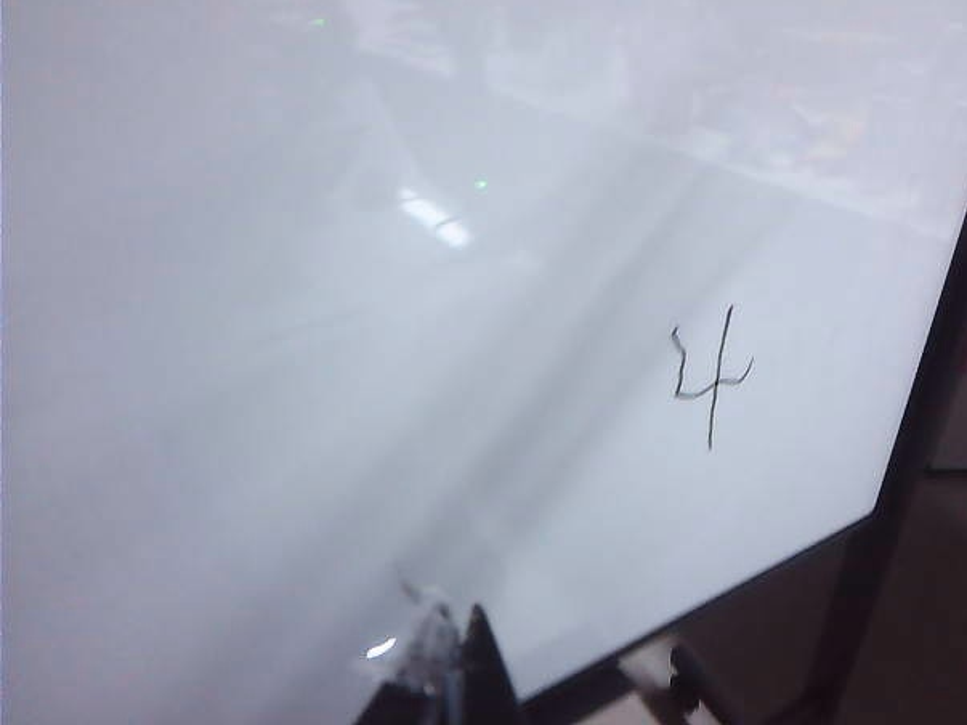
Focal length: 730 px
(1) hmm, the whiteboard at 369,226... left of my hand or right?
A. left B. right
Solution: A
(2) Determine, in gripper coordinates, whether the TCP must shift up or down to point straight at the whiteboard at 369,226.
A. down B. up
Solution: A
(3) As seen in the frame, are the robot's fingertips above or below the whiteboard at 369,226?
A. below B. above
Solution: A
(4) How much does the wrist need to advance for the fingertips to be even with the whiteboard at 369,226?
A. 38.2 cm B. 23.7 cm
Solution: B
